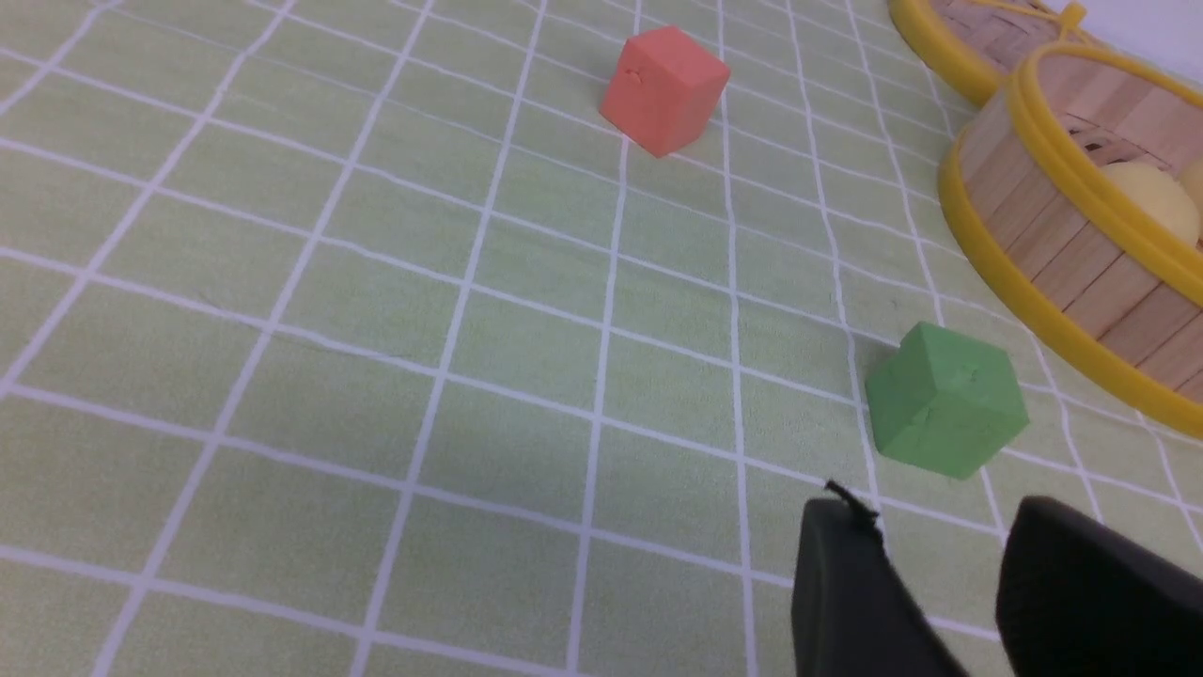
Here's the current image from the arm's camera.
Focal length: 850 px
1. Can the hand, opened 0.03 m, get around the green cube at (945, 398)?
no
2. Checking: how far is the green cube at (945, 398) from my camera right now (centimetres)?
27.1 cm.
